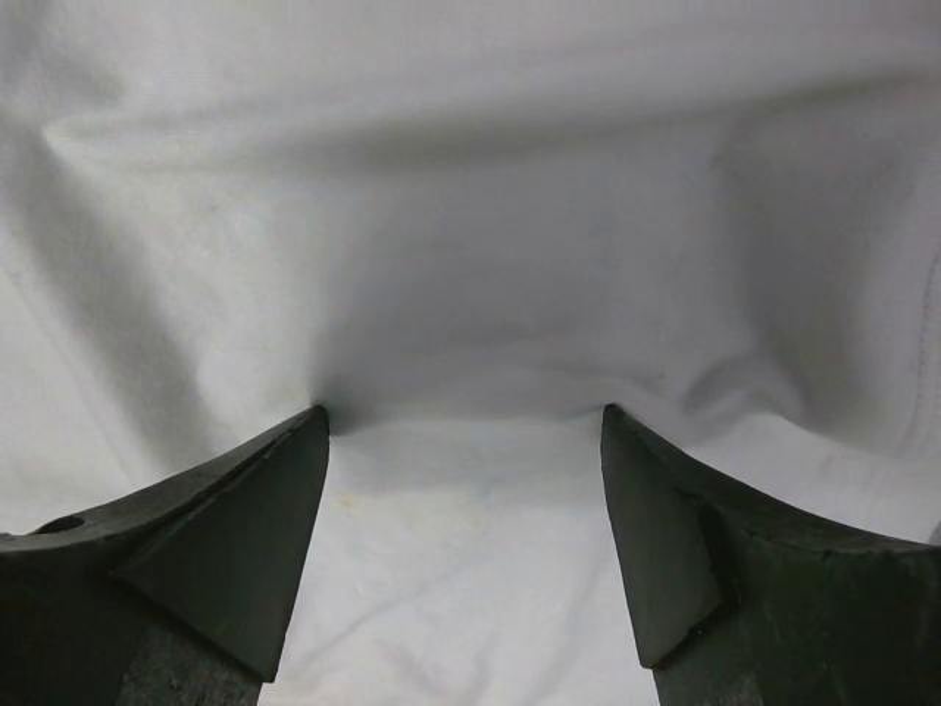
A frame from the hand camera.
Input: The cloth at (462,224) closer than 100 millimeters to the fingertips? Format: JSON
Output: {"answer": true}
